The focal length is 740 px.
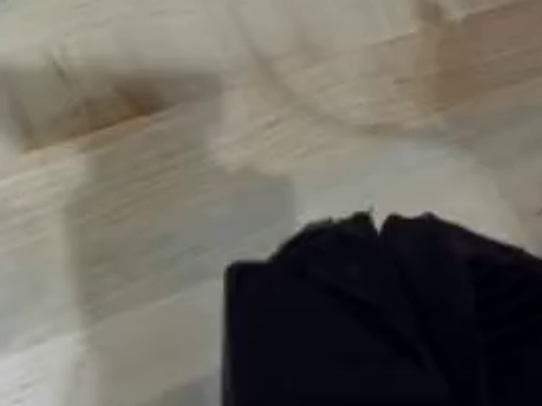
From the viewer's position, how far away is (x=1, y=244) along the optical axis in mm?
350

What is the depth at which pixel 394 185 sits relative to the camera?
16.24 inches

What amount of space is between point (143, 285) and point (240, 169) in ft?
0.255

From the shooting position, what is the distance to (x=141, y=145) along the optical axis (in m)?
0.368

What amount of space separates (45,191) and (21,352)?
79 millimetres

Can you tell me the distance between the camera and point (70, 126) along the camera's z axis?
0.357 m

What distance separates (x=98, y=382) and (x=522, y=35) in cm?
30.2

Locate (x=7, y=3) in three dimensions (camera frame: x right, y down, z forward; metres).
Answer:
(-0.127, -0.096, 0.344)

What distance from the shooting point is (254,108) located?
38.5 centimetres

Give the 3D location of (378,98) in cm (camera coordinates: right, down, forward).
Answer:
(5.8, -5.7, 40.6)

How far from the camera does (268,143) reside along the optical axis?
0.389m

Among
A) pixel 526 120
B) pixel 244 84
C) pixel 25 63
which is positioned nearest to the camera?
pixel 25 63

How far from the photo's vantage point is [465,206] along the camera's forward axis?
0.426 m

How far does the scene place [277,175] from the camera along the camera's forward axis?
39.1cm

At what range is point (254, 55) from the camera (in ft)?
1.258

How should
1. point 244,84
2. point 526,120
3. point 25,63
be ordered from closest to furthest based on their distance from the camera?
1. point 25,63
2. point 244,84
3. point 526,120

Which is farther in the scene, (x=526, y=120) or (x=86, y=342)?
(x=526, y=120)

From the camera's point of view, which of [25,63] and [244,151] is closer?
[25,63]

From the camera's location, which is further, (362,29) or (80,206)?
(362,29)

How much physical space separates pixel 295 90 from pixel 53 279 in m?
0.158

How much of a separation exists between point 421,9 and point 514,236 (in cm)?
14.0

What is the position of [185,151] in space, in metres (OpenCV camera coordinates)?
(-0.044, -0.027, 0.375)

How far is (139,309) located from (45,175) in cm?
8.2
